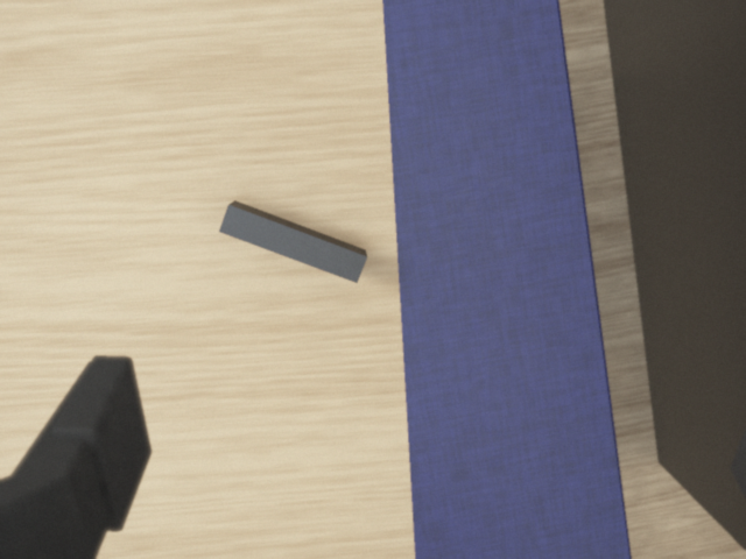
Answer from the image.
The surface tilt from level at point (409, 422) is 6 deg.
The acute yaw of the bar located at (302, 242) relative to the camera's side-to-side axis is 21 deg.
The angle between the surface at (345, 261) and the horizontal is 0 deg.
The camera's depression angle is 79 deg.
